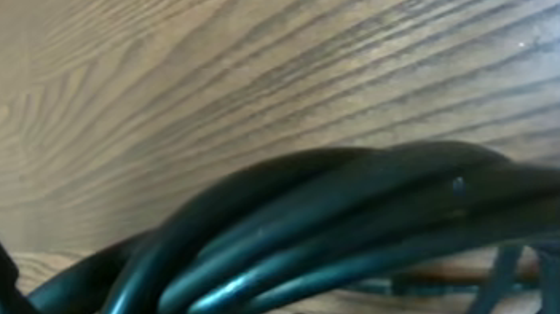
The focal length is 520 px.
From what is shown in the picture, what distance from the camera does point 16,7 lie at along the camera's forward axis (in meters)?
0.364

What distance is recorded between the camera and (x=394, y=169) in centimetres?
8.5

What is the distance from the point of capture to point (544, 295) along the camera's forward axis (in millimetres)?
152

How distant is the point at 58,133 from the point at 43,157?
30 mm

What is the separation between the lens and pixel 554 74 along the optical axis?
0.163 metres

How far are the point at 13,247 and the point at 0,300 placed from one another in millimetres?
396

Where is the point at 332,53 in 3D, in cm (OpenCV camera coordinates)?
(1.9, -4.0, 20.5)

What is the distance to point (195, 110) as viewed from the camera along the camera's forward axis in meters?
0.255

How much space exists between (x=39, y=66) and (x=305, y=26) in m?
0.231

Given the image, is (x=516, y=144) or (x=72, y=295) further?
(x=516, y=144)

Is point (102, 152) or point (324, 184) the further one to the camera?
point (102, 152)

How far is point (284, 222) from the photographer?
0.081 metres

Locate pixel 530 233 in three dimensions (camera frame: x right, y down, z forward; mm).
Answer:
(39, 12, 89)

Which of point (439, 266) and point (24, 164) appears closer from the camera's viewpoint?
point (439, 266)

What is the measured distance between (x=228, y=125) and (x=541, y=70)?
126 millimetres

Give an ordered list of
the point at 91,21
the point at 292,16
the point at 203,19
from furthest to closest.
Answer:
the point at 91,21 → the point at 203,19 → the point at 292,16

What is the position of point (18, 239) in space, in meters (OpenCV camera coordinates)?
(-0.215, 0.069, 0.399)

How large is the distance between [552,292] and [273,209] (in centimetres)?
10.2

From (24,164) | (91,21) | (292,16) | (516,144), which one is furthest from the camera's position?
(24,164)

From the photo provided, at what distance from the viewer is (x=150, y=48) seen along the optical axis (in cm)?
27.1

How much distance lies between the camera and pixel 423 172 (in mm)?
85

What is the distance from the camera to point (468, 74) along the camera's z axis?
0.176 meters
